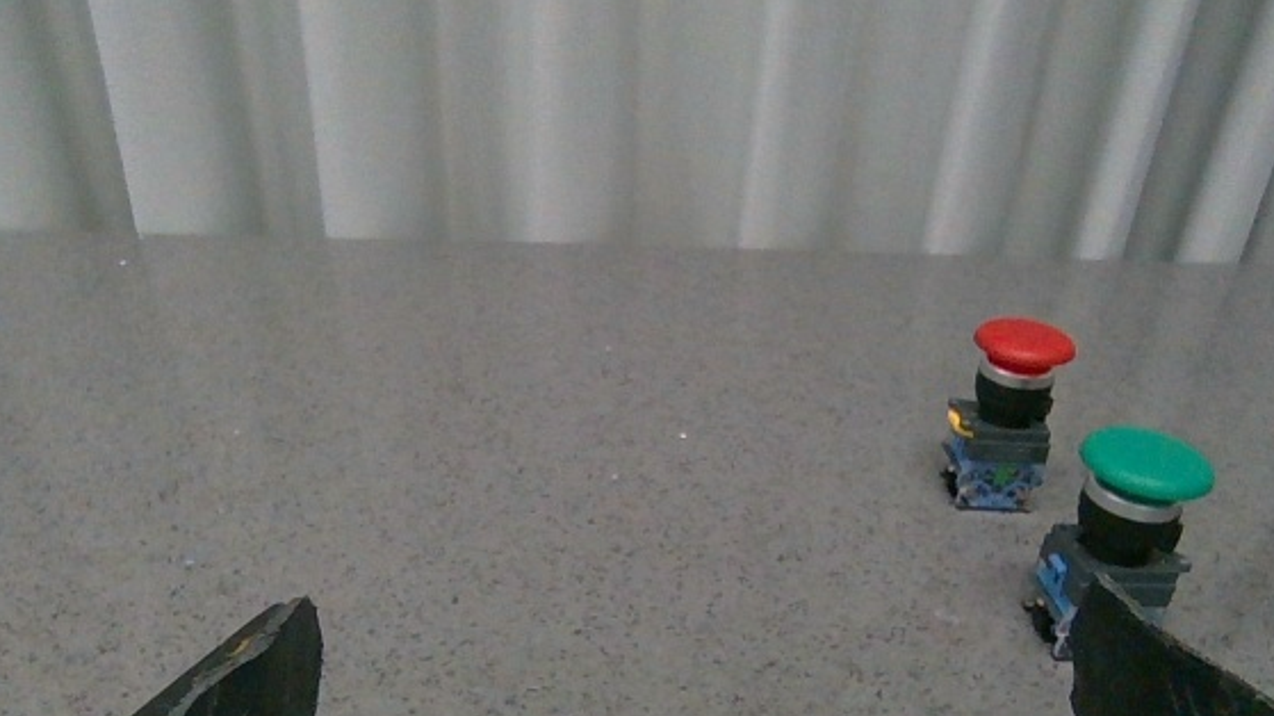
Q1. What would you say the width of the red button at (x=1024, y=347) is (cm)? Roughly is fine. Use a full sentence.
A1. A gripper closing on the red button at (x=1024, y=347) needs an opening of about 3 cm.

Q2. Which is closest to the camera between the red button at (x=1024, y=347) and the green button at (x=1145, y=468)? Use a full sentence.
A2. Out of the red button at (x=1024, y=347) and the green button at (x=1145, y=468), closest to the camera is the green button.

